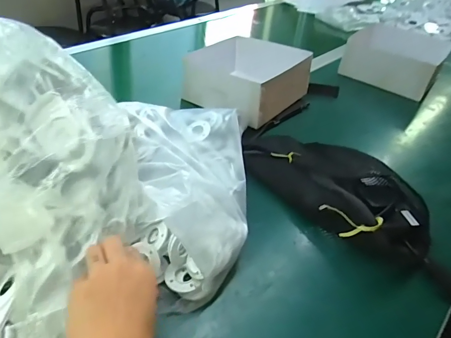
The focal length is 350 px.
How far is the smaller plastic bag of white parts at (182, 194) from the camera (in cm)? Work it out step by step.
Edge pixels: (162, 106), (192, 311)
Actual span ≈ 29.4 cm
Apparent span = √((192 − 162)² + (311 − 106)²) = 207 px
Distance = focal length × actual span ÷ apparent span = 350 × 29.4 ÷ 207 = 49.7 cm
